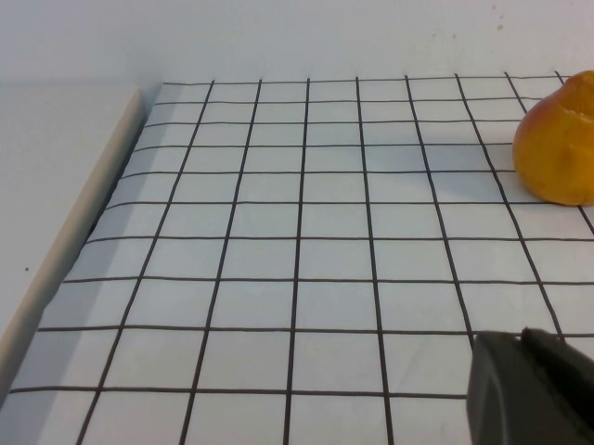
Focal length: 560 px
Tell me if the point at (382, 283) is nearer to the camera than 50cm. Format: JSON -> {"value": true}
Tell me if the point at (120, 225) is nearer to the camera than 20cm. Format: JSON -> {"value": false}
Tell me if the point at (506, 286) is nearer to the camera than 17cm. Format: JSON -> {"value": false}
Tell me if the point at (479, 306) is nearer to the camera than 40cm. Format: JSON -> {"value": true}
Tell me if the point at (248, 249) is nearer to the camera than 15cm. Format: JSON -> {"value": false}
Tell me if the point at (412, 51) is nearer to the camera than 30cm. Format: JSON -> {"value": false}
